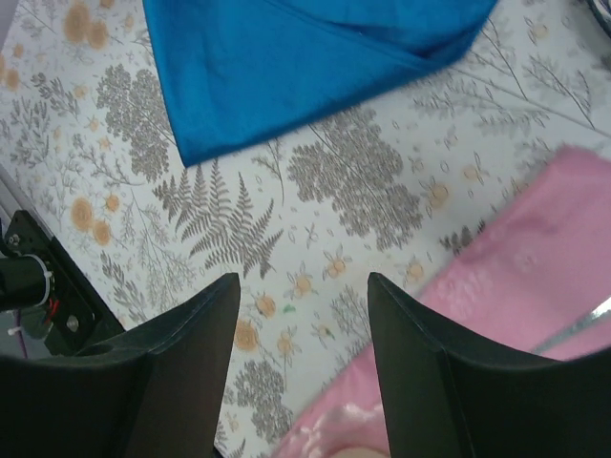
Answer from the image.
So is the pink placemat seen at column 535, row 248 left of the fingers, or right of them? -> right
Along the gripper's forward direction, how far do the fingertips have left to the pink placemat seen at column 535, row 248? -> 6.5 cm
